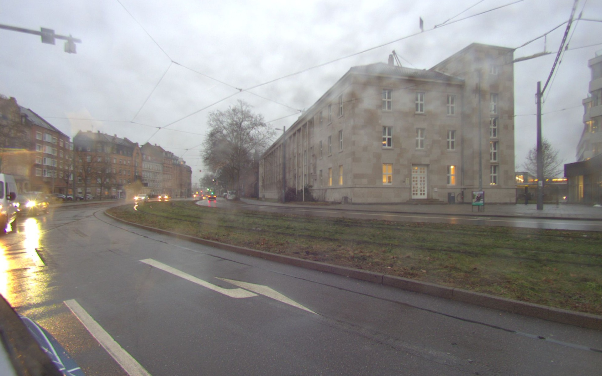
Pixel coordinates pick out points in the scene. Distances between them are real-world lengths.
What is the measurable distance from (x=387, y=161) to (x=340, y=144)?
210 inches

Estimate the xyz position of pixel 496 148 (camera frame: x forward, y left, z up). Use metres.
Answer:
(31.53, -20.20, 3.82)

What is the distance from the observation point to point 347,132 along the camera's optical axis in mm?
30366

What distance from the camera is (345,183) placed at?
3066cm

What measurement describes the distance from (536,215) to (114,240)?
19458 mm

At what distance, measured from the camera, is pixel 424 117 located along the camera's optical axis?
30994 mm

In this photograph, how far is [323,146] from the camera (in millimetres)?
37093

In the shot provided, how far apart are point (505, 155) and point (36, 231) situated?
37.0 metres

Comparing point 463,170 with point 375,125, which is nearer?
point 375,125

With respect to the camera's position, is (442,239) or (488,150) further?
(488,150)

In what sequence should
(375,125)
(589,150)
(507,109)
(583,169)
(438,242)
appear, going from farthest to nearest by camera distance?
(589,150) > (583,169) > (507,109) > (375,125) > (438,242)

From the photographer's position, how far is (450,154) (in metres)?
31.7

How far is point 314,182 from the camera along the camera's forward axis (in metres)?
40.9

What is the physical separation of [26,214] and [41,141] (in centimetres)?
6402

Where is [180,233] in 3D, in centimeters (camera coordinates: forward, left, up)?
(1038, 383, -151)

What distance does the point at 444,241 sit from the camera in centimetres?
870

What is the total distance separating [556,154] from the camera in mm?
67160

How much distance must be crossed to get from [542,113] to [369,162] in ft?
43.1

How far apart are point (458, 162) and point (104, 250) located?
32214 mm

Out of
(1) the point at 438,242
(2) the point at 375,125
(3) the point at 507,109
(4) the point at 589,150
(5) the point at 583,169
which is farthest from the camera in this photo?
(4) the point at 589,150

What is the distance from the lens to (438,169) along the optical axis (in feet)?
103

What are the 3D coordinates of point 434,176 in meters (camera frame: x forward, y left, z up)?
(31.06, -13.67, 0.98)

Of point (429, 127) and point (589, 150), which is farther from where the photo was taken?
point (589, 150)
